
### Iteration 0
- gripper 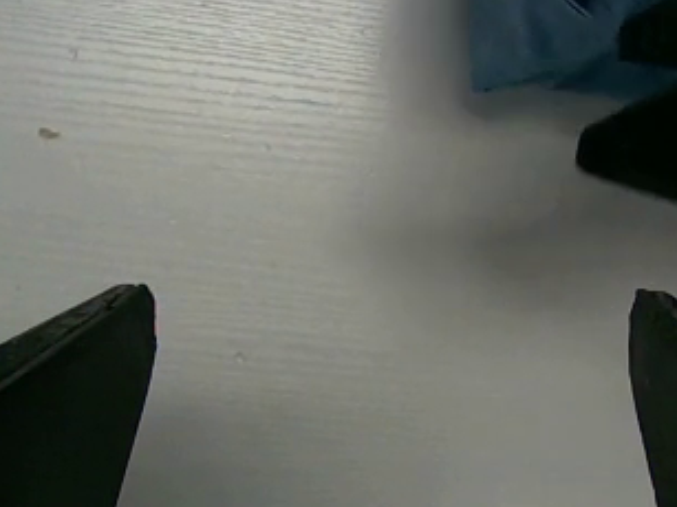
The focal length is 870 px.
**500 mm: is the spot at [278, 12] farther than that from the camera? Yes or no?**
no

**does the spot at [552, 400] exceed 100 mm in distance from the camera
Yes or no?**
yes

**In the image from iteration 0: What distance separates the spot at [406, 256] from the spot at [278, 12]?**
~106 mm


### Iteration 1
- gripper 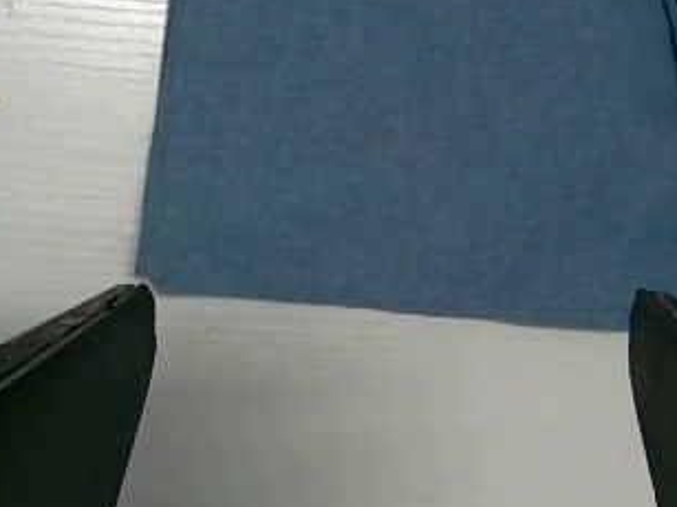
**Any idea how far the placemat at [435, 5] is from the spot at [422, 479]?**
~179 mm


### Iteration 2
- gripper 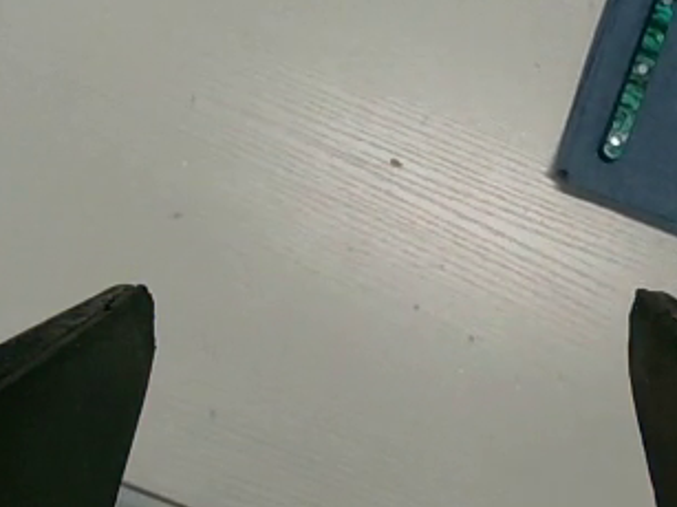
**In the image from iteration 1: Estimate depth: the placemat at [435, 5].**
~307 mm

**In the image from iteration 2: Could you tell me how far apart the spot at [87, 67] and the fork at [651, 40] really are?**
~320 mm

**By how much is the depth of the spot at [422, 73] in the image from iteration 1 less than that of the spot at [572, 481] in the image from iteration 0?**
53 mm

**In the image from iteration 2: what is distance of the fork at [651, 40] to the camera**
~487 mm

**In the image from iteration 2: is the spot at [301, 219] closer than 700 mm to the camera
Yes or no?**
yes

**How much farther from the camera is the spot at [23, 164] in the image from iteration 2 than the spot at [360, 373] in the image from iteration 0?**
127 mm

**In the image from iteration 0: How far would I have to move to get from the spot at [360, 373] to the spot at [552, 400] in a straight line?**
~84 mm

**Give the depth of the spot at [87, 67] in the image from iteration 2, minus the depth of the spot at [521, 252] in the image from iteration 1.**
146 mm

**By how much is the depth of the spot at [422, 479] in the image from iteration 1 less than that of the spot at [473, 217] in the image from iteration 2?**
142 mm

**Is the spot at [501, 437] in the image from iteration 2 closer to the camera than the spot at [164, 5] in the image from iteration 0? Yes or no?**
no

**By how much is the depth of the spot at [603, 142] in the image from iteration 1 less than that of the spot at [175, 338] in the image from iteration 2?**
134 mm

